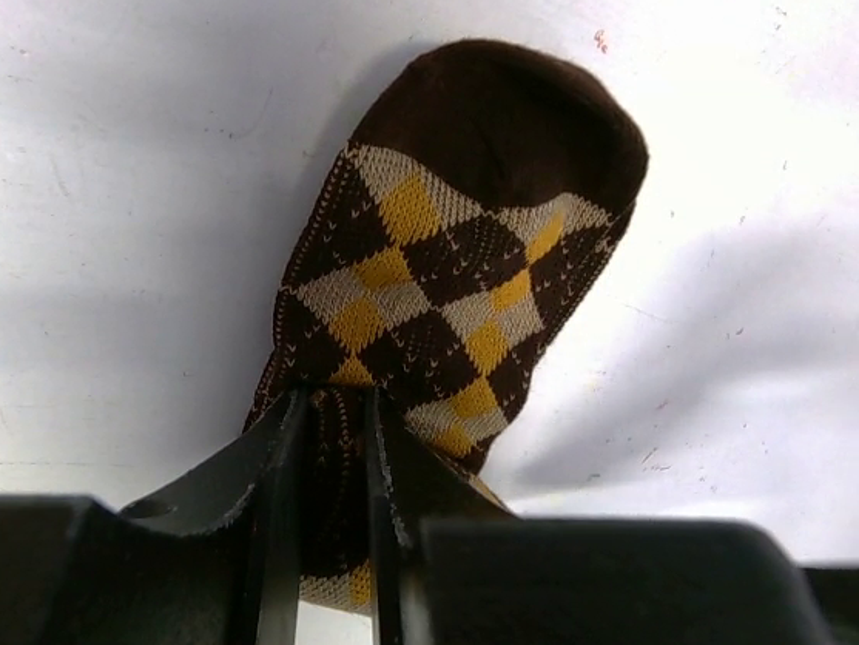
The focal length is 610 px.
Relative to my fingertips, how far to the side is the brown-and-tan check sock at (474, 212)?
3 cm right
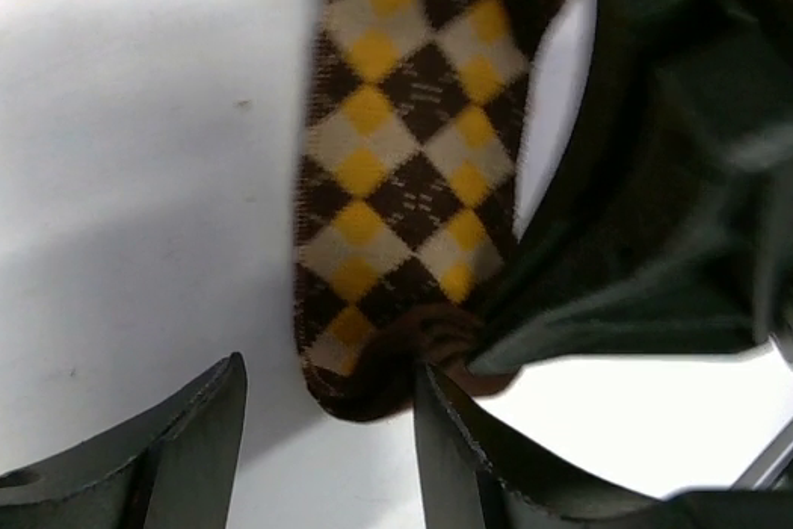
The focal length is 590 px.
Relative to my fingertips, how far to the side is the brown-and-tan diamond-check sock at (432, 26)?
3 cm right
